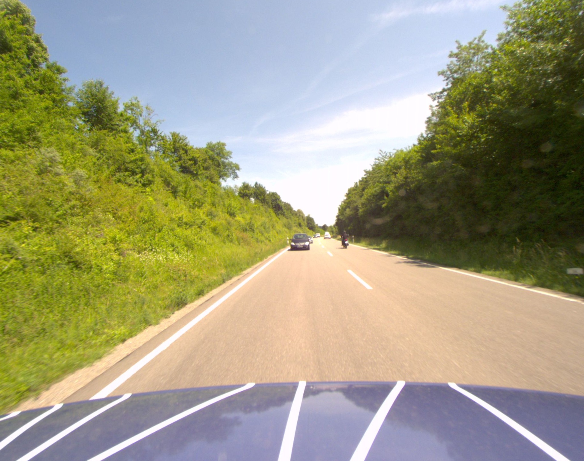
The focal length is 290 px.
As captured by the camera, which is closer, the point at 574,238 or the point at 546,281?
the point at 546,281

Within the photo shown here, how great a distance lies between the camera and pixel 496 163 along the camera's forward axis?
15.0 m

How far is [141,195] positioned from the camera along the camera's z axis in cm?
2260

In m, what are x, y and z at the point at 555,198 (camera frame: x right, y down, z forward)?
(11.21, -1.33, 11.95)

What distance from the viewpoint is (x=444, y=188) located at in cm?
2108

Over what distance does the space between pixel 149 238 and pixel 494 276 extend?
15264 mm

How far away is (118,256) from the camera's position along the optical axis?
41.9ft

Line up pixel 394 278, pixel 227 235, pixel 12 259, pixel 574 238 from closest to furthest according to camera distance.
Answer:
1. pixel 12 259
2. pixel 394 278
3. pixel 574 238
4. pixel 227 235

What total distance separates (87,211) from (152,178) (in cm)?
1512

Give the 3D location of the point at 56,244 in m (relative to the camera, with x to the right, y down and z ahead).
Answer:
(-7.36, 0.44, 9.48)

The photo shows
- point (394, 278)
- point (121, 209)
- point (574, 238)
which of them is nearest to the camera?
point (394, 278)

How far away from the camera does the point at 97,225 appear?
48.2 ft

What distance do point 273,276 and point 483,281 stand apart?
7387 millimetres

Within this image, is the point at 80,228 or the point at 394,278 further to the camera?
the point at 80,228

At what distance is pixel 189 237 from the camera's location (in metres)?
18.5

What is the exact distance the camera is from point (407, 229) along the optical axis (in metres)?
30.6

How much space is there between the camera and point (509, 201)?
46.5 ft

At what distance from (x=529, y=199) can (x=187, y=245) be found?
18.1 meters

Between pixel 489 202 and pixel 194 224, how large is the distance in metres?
19.5

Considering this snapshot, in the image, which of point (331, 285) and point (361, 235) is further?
point (361, 235)

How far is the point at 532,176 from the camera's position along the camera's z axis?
13.1 m

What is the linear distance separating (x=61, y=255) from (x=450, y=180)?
21108 millimetres

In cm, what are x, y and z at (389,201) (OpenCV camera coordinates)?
(1150, -332, 3357)
